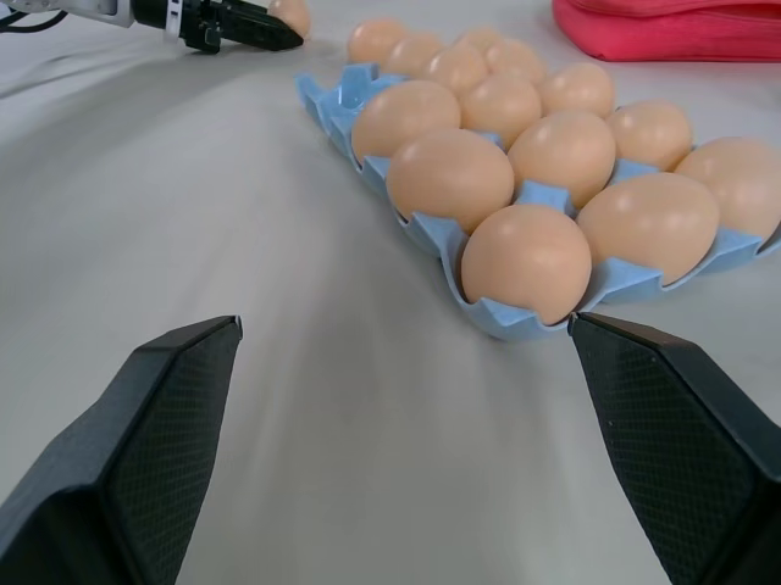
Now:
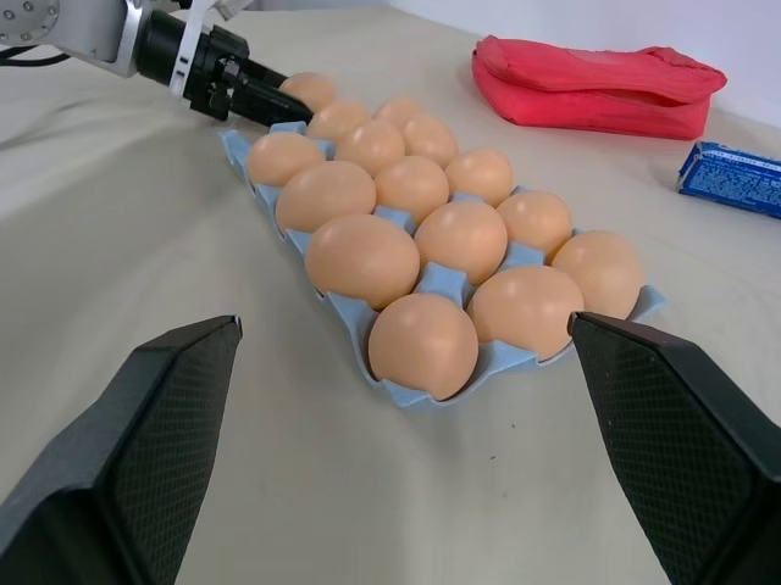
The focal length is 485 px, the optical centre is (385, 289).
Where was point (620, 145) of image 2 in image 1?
[733, 73]
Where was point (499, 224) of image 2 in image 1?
[606, 134]
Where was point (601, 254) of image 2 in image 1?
[734, 163]
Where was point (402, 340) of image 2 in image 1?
[501, 253]
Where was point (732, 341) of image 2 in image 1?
out of view
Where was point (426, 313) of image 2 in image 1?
[529, 223]
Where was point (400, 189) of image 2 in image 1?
[487, 109]
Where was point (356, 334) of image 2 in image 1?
[447, 255]
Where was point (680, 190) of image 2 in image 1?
out of view
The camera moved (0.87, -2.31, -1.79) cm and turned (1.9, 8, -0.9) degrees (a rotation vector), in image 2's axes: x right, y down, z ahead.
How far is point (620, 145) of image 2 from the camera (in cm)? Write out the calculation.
Same point in image 1: (733, 73)
Lens distortion: small
With the camera's turn undone = (733, 73) rotated by (-1.9, -8, 0.9) degrees = (638, 113)
Shift in y = 113 - 145 = -32 px
Pixels from centre = 113 - 289 = -176 px
Depth = (focal length * move down - pixels from centre * move ahead) / shift = (485 * (-2.31) - (-176) * (-1.79)) / (-32) = (-1120.35 - 315.04) / (-32) = -1435.39 / (-32) = 44.9 cm
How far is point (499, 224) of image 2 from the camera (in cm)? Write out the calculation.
Same point in image 1: (606, 134)
Lens distortion: small
With the camera's turn undone = (606, 134) rotated by (-1.9, -8, 0.9) degrees = (529, 162)
Shift in y = 162 - 224 = -62 px
Pixels from centre = 162 - 289 = -127 px
Depth = (focal length * move down - pixels from centre * move ahead) / shift = (485 * (-2.31) - (-127) * (-1.79)) / (-62) = (-1120.35 - 227.33) / (-62) = -1347.68 / (-62) = 21.7 cm
